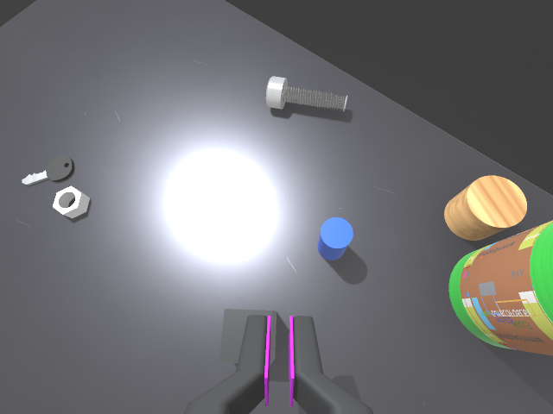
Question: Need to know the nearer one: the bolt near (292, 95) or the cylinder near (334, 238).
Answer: The cylinder.

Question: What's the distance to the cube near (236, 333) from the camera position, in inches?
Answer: 6.8 in.

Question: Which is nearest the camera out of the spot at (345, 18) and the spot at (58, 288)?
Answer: The spot at (58, 288).

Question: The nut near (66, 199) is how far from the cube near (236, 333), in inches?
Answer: 6.6 in.

